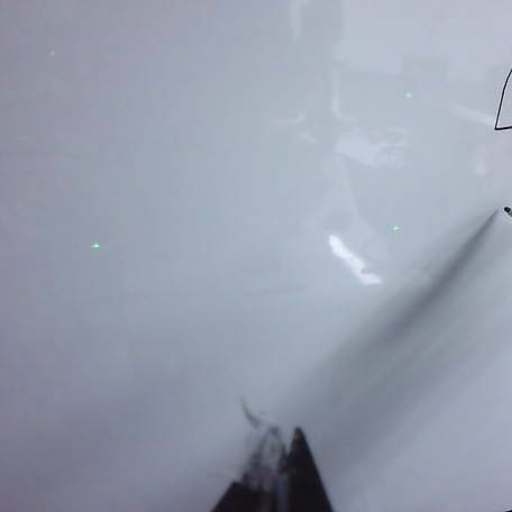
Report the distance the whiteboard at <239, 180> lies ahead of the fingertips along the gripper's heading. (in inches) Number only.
10.4

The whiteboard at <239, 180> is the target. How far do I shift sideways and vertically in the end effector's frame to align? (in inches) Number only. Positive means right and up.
[-2.3, -2.1]

